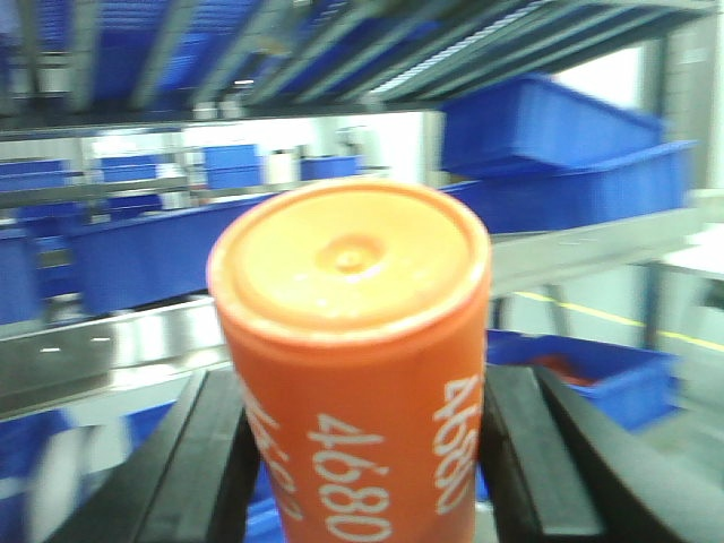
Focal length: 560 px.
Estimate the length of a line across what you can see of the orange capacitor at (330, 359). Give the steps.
Physical size ≈ 3.8 cm
Edge pixels: (232, 359), (483, 359)
Size in pixels = 483 - 232 = 251 px
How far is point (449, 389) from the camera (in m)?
0.082
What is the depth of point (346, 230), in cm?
9.3
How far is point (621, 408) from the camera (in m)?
1.475
